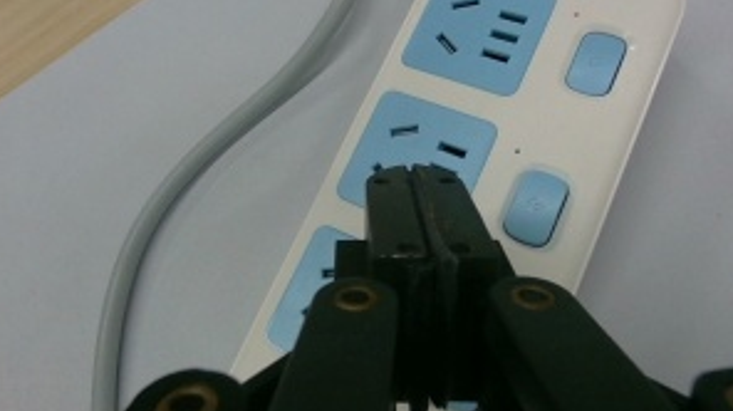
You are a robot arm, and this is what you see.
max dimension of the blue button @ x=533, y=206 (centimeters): 1.8
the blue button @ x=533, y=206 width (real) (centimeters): 1.2
